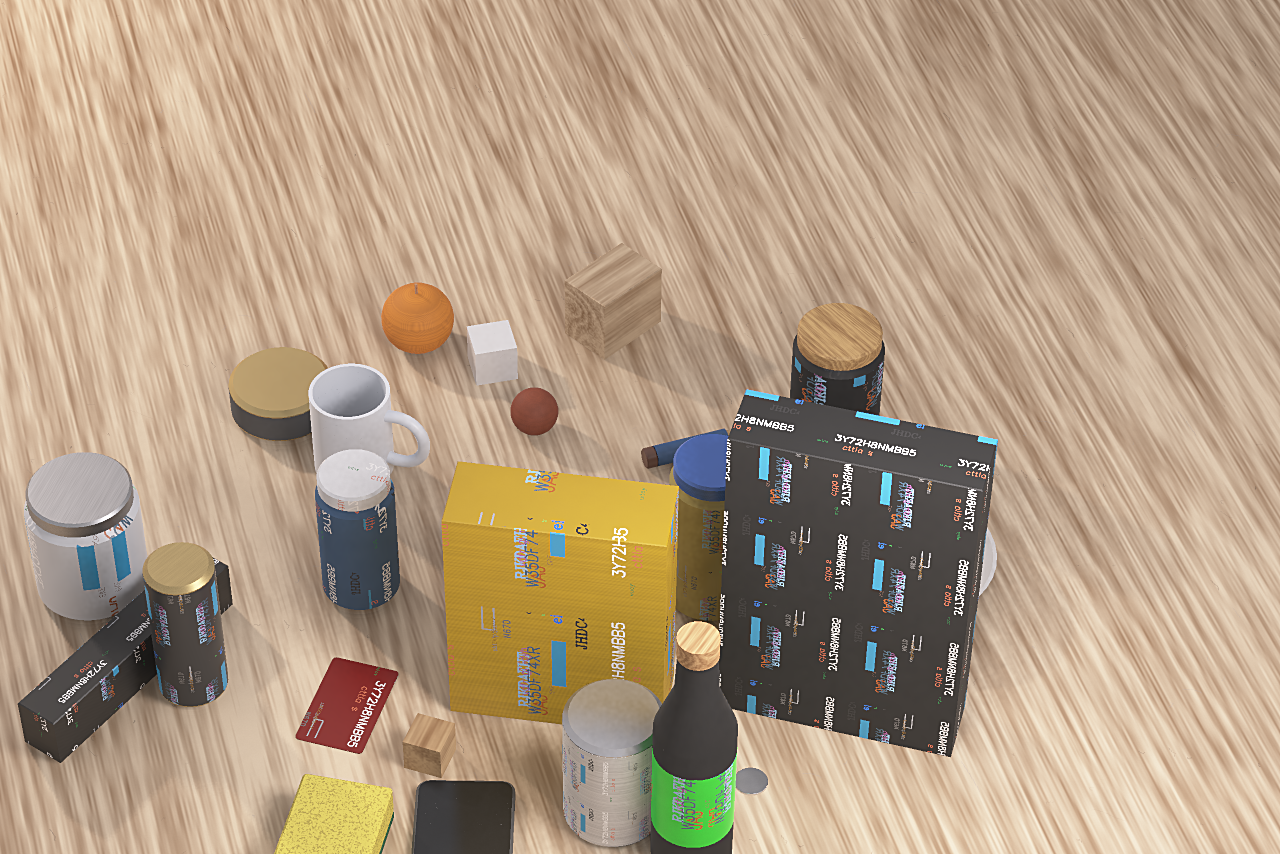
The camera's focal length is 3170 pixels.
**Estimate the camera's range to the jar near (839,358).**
About 2.53 m

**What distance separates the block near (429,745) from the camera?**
About 2.35 m

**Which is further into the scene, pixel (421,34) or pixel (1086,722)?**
Pixel (421,34)

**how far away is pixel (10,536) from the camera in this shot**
About 2.54 m

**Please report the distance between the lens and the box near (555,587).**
About 2.30 m

